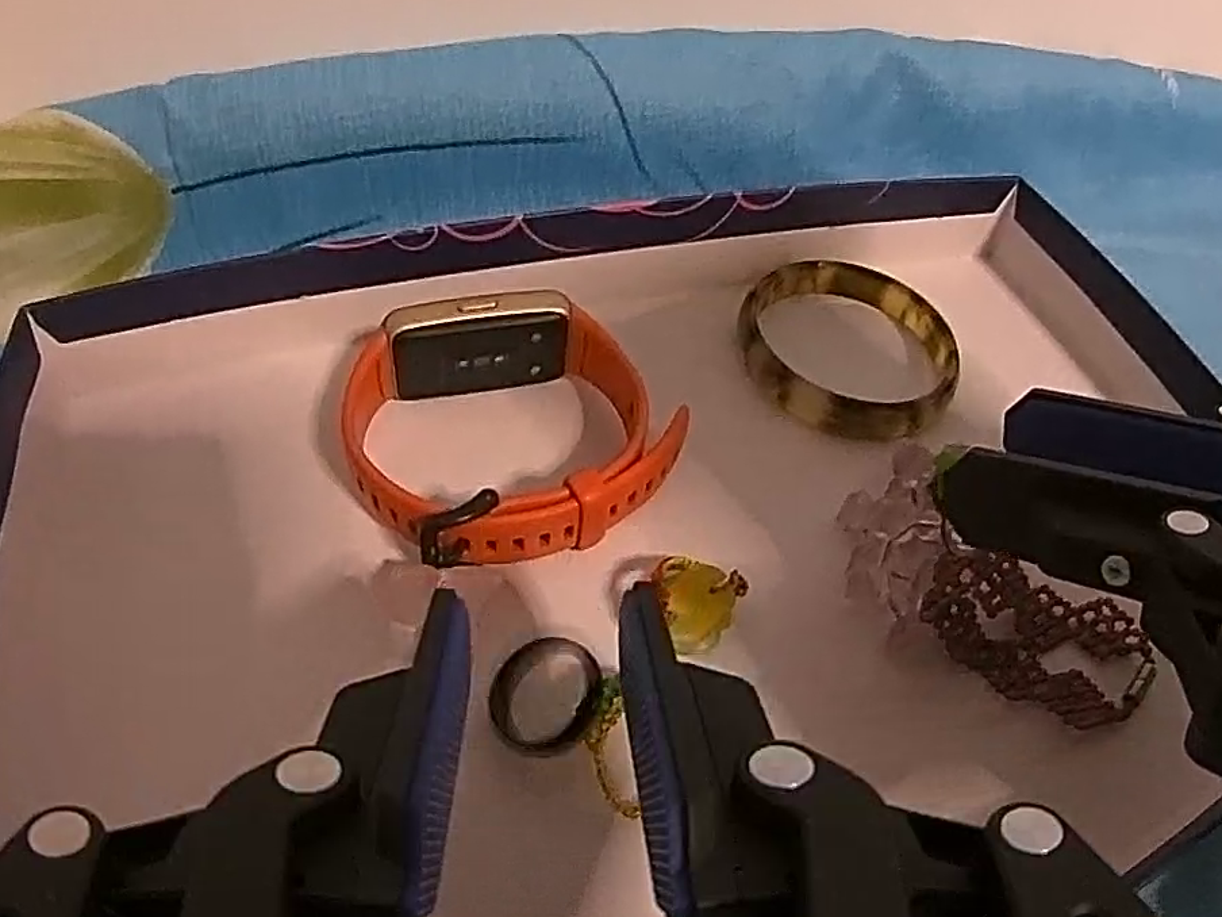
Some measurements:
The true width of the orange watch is 0.067m.
